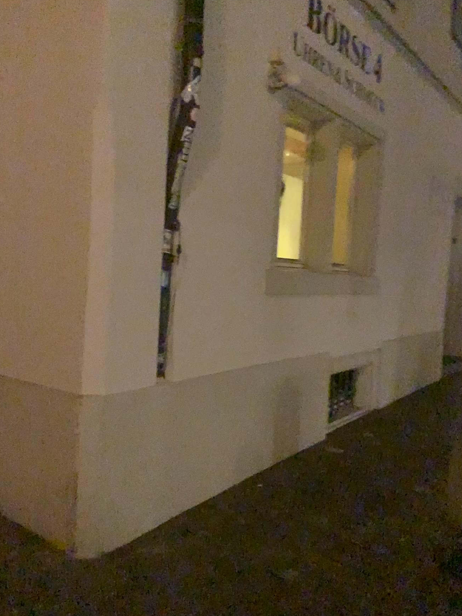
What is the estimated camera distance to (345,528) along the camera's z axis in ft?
10.4

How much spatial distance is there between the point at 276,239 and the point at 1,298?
2.38m

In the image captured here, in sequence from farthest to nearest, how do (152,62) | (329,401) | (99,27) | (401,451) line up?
(329,401), (401,451), (152,62), (99,27)

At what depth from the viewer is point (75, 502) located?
2651 mm

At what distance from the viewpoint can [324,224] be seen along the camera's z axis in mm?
4556

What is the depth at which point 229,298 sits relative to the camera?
3.44 m

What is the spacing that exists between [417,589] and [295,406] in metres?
1.76

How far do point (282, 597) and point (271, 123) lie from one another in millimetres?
2755

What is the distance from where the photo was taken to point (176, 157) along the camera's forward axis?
2.94 meters

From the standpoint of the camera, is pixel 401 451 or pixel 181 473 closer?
pixel 181 473

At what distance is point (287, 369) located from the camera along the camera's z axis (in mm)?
4123

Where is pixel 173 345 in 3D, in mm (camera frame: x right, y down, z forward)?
(-312, 206, 3066)

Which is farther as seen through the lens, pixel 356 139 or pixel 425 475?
pixel 356 139

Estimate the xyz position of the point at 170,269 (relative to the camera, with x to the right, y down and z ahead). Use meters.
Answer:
(-0.32, -0.21, 3.00)

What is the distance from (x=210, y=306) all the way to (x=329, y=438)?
198 cm

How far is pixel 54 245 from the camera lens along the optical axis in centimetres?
274

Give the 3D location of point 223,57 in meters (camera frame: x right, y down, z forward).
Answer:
(-0.04, -1.44, 3.21)

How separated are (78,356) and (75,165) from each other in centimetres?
90

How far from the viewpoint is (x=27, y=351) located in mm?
2872

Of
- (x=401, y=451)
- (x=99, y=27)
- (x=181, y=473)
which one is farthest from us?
(x=401, y=451)

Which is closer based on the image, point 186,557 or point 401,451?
point 186,557

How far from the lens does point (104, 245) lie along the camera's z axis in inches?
102

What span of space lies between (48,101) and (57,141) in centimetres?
21
